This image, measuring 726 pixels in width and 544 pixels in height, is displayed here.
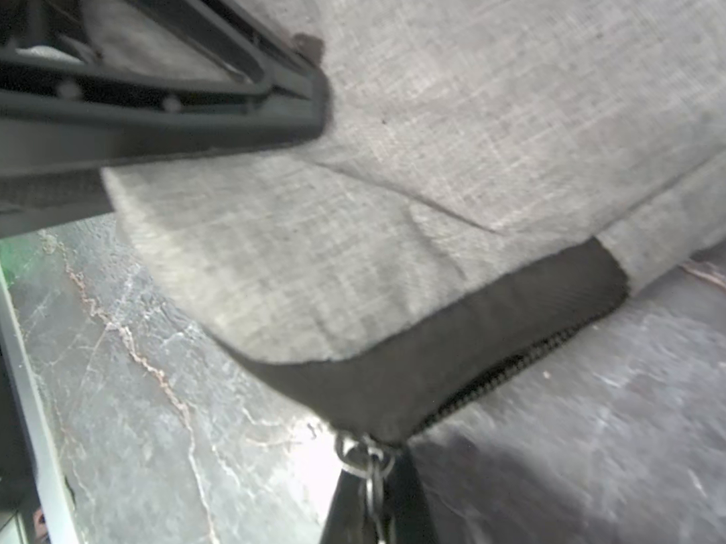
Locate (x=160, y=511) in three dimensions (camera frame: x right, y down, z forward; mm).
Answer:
(-55, 61, 134)

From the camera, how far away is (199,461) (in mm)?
134

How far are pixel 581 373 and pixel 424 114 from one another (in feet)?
0.216

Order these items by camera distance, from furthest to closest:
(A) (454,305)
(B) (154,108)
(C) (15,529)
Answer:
1. (C) (15,529)
2. (A) (454,305)
3. (B) (154,108)

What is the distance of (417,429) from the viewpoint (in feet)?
0.327

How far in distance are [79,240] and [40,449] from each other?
71 millimetres

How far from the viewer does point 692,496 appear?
8.7cm

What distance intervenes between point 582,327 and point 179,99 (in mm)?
96

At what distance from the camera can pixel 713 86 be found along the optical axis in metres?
0.092

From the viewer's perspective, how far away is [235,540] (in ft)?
0.401

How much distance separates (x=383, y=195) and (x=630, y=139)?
0.186 feet

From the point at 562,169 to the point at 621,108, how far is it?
1.8 cm

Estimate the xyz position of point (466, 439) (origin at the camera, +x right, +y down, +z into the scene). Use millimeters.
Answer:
(24, 35, 107)

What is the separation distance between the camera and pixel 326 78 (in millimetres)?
109

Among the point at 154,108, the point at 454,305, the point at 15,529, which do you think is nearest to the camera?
the point at 154,108

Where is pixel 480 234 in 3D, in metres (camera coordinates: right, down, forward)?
(0.028, -0.009, 0.103)

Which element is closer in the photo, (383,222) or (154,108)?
(154,108)

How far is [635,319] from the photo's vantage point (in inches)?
3.90

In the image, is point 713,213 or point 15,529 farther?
point 15,529

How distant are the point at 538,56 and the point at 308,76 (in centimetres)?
5.3

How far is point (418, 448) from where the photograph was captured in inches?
4.33

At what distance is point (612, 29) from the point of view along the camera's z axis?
0.311ft

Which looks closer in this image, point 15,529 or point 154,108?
point 154,108
